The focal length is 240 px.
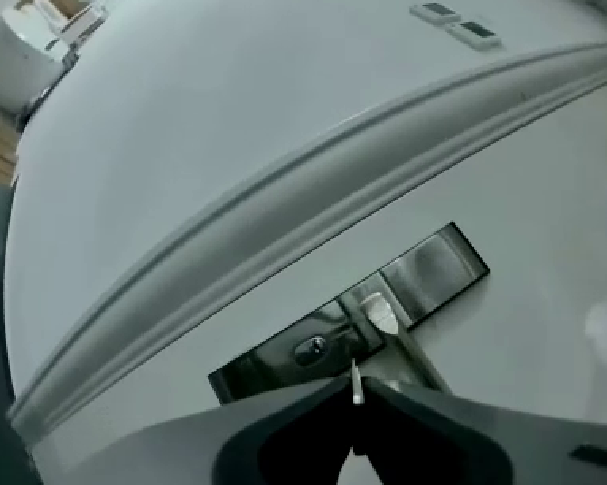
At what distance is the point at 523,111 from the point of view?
9.76 inches

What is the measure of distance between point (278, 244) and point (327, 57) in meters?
0.350

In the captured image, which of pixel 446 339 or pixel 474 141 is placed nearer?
pixel 446 339

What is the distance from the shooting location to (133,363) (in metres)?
0.297

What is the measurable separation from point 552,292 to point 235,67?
2.100 feet

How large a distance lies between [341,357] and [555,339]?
0.248 m

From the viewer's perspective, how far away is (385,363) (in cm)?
21.3

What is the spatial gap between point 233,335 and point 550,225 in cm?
41.1

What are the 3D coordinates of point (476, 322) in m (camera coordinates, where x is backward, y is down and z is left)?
(-0.199, 0.083, -0.178)

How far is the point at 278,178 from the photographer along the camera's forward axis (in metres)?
0.281

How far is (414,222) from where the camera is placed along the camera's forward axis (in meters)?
0.250

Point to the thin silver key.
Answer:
(357,381)

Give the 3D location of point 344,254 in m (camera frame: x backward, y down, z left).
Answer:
(-0.260, 0.013, -0.045)

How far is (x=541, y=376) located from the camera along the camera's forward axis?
0.155 meters

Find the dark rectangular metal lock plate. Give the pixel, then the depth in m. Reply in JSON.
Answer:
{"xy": [265, 365], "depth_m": 0.237}

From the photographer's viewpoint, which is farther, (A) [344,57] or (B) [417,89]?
(A) [344,57]

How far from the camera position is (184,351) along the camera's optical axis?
278 mm

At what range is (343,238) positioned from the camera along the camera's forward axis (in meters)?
0.267
